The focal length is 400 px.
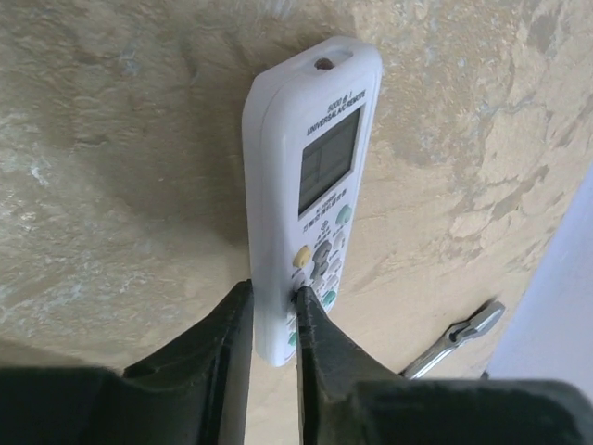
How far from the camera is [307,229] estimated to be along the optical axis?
0.123 meters

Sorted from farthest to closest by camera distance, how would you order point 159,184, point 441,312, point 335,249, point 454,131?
point 441,312, point 454,131, point 335,249, point 159,184

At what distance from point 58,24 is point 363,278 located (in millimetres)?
187

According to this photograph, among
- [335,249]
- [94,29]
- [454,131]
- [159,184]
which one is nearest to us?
[94,29]

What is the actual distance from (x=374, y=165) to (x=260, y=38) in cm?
7.7

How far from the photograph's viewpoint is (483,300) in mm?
390

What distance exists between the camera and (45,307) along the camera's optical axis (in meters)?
0.130

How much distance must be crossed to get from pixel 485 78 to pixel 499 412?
6.43 inches

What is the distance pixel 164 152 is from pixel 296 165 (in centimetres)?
4.0

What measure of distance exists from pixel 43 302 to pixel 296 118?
10.3cm

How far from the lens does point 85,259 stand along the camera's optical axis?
0.411ft

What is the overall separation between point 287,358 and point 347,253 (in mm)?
65

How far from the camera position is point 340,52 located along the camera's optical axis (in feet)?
0.355

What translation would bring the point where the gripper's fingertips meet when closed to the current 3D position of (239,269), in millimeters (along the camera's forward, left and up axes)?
(19, 16, 6)

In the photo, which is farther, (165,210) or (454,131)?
(454,131)

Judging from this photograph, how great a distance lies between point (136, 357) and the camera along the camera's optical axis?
17.3 centimetres

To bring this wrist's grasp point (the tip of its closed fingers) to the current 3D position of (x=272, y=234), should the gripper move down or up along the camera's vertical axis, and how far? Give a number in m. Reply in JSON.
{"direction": "up", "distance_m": 0.022}

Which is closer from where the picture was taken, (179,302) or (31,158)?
(31,158)

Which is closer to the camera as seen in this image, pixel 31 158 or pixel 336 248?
pixel 31 158

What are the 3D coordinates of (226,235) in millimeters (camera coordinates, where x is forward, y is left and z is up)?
(150, 26, -5)

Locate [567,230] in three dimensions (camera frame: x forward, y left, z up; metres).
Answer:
(0.384, -0.265, -0.008)

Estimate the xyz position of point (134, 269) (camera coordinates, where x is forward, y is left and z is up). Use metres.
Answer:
(0.138, 0.056, -0.016)

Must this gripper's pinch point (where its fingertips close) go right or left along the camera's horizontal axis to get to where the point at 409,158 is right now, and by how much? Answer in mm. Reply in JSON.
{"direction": "right", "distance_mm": 57}

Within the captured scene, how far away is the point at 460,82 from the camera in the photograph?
0.516 ft

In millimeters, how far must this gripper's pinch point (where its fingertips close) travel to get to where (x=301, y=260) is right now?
24

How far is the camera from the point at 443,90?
15.6 centimetres

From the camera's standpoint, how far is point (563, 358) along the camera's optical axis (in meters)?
0.525
